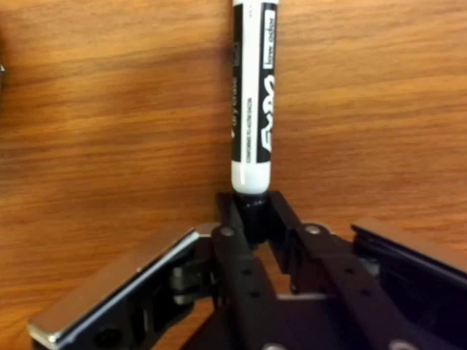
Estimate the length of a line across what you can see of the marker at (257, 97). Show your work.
Actual span ≈ 1.7 cm
Edge pixels: (232, 97), (273, 98)
Span in the image = √((273 - 232)² + (98 - 97)²) = 41 px
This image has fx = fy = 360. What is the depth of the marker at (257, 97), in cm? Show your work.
Depth = focal length × actual span / span in the image = 360 × 1.7 / 41 = 14.9 cm
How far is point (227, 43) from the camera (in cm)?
16.5
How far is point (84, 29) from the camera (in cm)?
16.5
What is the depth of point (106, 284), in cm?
10.0
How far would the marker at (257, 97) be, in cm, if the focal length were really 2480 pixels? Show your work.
Depth = focal length × actual span / span in the image = 2480 × 1.7 / 41 = 102.8 cm
